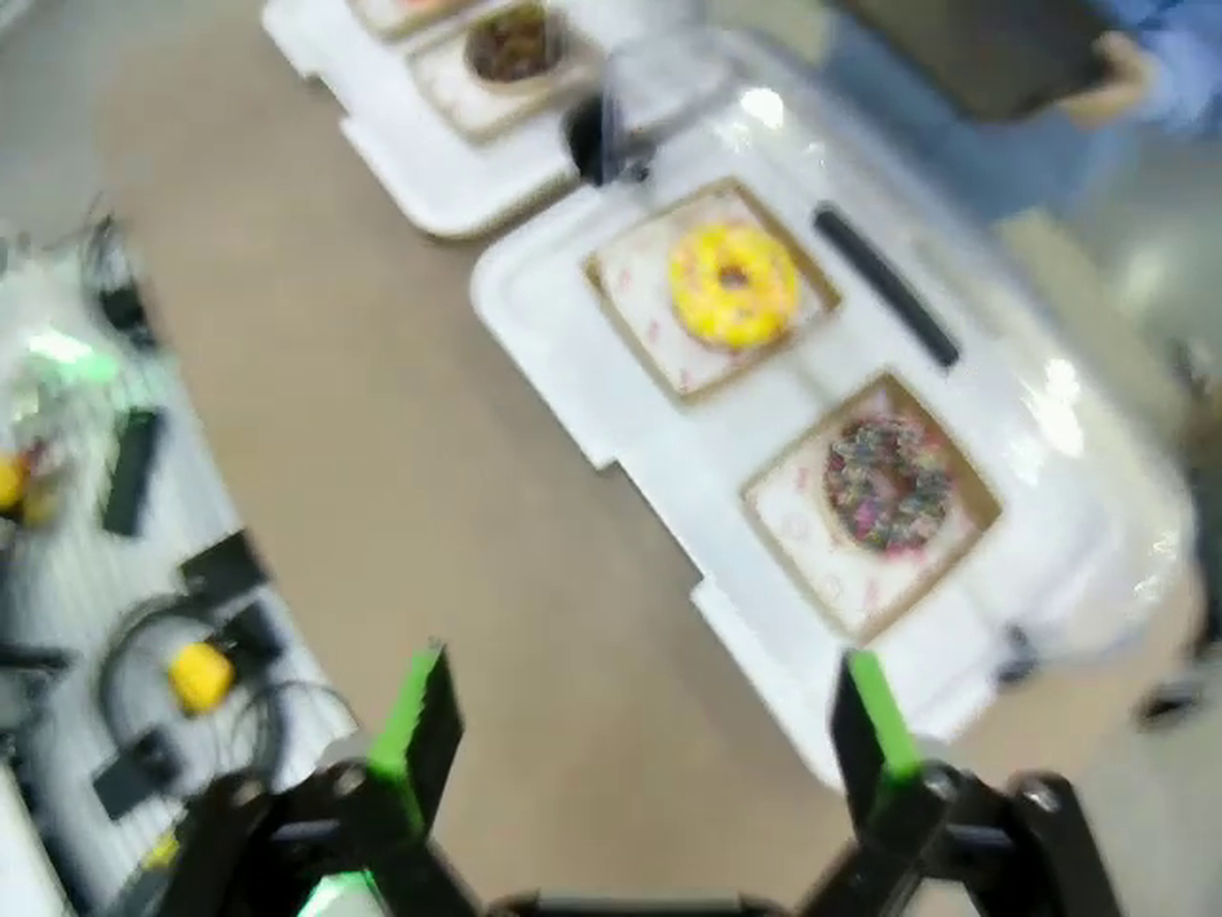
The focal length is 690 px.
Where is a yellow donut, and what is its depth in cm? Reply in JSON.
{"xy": [732, 272], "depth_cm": 46.6}
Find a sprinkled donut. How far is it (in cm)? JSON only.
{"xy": [888, 486], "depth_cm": 42.4}
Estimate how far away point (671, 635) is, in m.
0.45
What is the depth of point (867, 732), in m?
0.11
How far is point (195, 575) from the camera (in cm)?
60.1
